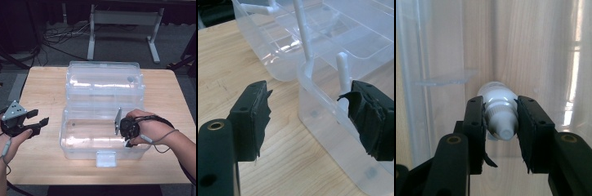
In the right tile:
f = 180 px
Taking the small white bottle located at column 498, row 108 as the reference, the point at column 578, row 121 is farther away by 86 mm.
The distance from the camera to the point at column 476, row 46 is 162 mm.
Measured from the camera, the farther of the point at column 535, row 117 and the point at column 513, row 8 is the point at column 513, row 8.
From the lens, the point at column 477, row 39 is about 161 mm away.
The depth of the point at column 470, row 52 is 164 mm.
